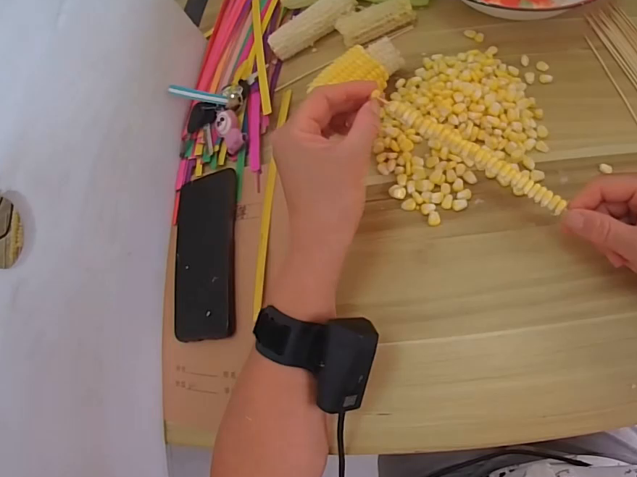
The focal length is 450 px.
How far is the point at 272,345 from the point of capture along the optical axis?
30.9cm

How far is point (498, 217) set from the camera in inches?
13.36

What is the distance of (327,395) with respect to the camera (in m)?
0.299

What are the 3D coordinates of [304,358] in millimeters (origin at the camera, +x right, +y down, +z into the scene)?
(-12, 83, 306)

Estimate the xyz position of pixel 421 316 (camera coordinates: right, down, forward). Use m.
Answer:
(0.080, 0.061, 0.338)

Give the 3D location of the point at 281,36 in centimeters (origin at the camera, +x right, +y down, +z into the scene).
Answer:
(-5.3, -21.6, 45.0)

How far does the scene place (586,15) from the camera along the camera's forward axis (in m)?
0.358

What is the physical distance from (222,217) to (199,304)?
83 mm

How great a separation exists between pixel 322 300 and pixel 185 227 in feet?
0.638

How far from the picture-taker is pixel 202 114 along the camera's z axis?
1.488ft

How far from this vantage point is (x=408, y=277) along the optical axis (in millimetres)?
351

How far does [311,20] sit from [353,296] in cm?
29.3

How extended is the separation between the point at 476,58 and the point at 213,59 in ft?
0.990

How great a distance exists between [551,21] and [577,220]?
0.246 m

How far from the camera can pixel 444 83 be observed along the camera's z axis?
372mm

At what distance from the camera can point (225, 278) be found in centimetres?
40.0

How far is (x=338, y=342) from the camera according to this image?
29.2cm
